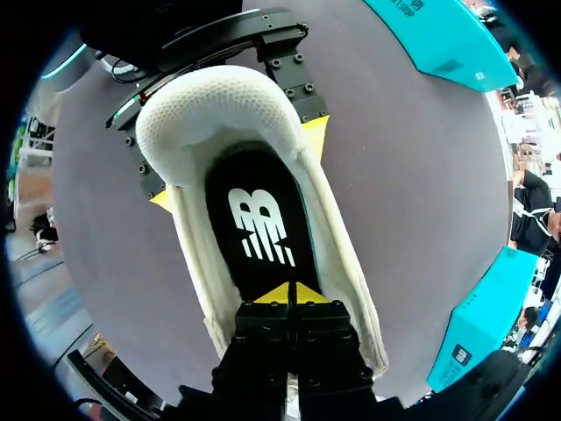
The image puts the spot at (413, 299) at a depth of 18.9 centimeters.
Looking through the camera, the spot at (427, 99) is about 15.9 centimeters away.
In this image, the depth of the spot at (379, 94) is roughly 15.1 centimeters.
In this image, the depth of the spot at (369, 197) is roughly 16.2 centimeters.
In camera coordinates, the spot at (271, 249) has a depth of 11.2 centimeters.
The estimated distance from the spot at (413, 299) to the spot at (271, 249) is 21.0 centimeters.
